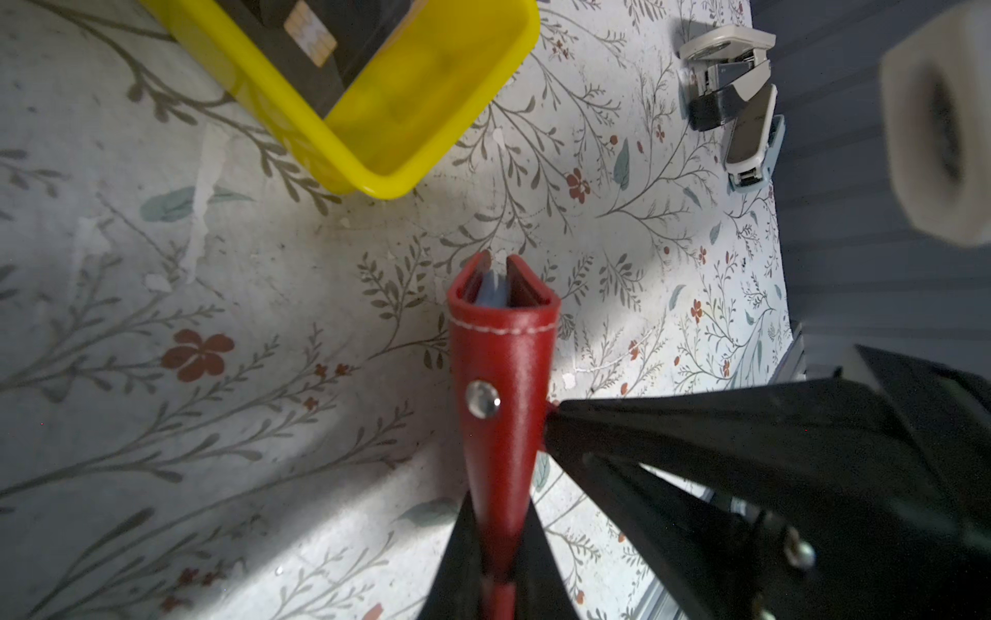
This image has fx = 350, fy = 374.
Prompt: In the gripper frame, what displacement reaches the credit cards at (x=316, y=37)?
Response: Left by 0.045 m, up by 0.106 m and forward by 0.046 m

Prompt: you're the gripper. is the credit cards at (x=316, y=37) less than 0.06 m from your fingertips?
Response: No

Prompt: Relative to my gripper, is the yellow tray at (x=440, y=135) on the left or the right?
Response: left

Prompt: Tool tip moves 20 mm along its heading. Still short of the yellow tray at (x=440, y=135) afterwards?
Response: Yes

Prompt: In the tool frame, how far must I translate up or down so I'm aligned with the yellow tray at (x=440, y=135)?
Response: Up by 0.085 m

